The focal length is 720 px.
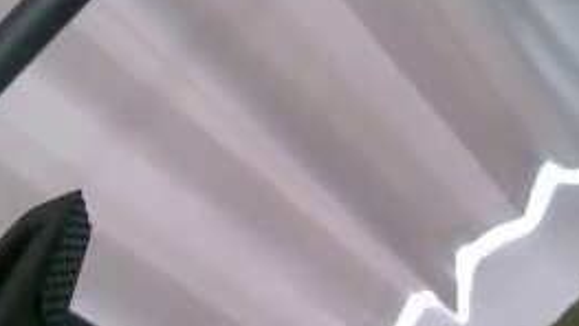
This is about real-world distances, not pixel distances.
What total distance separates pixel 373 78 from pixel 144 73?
37.7cm

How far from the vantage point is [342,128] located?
1.227 m

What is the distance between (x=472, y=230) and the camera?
1.449 meters

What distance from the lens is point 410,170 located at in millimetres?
1320

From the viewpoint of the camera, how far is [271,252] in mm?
1295

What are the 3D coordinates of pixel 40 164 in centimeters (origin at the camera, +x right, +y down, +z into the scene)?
(-36.9, 0.4, 107.4)

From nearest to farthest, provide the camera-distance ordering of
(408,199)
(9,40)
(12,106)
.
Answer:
(9,40) < (12,106) < (408,199)

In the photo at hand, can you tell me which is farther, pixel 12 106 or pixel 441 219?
pixel 441 219

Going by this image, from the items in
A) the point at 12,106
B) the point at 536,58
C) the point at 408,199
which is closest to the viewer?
the point at 536,58

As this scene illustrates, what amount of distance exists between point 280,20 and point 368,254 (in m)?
0.507

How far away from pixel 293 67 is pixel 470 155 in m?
0.418

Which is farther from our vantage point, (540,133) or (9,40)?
(540,133)

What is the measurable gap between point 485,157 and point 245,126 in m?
0.498

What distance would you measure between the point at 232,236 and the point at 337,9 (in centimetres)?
42.2

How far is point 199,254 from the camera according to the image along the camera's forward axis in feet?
4.077

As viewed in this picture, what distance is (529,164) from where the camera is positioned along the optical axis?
142.6 centimetres

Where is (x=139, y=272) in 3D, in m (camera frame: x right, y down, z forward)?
(-0.255, 0.189, 1.217)

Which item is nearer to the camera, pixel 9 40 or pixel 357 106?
pixel 9 40

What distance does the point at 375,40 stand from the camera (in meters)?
1.171

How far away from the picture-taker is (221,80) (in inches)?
43.78

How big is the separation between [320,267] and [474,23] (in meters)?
0.519

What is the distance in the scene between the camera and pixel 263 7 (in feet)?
3.550

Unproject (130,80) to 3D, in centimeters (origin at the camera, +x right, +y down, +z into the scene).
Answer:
(-23.1, -11.8, 106.5)
